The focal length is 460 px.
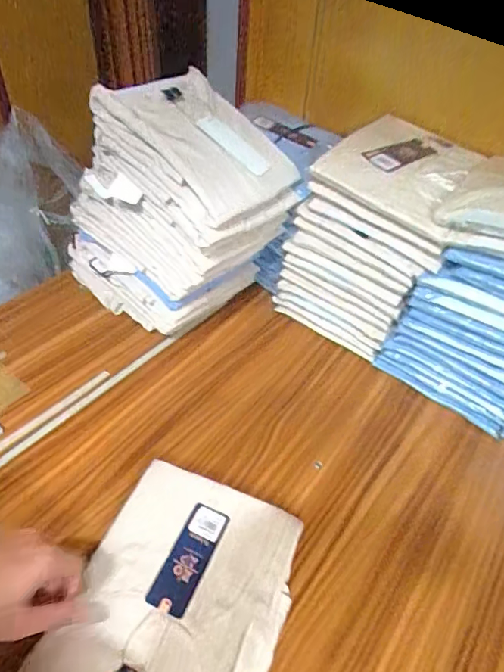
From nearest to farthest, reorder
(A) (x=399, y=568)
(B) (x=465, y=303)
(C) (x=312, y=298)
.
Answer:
(A) (x=399, y=568) → (B) (x=465, y=303) → (C) (x=312, y=298)

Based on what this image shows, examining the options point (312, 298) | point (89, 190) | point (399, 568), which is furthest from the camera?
point (312, 298)

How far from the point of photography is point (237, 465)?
0.63 m

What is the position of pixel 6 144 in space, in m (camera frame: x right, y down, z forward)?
(-0.667, -0.519, 1.244)

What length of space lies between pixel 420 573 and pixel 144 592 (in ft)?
1.03

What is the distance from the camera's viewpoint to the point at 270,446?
65.3 centimetres

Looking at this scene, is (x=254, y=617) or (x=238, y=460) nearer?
(x=254, y=617)

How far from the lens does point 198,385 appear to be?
72.5 centimetres

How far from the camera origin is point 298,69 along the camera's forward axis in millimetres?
865

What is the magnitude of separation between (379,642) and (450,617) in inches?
3.42

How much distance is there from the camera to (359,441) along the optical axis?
2.178 feet

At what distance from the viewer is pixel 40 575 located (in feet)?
1.29

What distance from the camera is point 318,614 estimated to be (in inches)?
19.78

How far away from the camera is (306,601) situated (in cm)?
51.1

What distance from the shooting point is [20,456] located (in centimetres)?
61.2

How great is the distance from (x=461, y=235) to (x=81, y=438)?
57.1 cm

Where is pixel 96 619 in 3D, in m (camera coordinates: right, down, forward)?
(-0.155, 0.283, 0.458)

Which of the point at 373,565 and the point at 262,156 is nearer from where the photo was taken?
the point at 373,565

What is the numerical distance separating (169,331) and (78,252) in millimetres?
227

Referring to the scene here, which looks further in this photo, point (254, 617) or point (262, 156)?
point (262, 156)

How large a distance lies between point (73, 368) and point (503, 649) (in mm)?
666

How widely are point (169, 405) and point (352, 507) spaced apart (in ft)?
0.97

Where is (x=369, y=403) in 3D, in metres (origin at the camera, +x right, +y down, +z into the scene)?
(0.183, 0.105, 0.712)
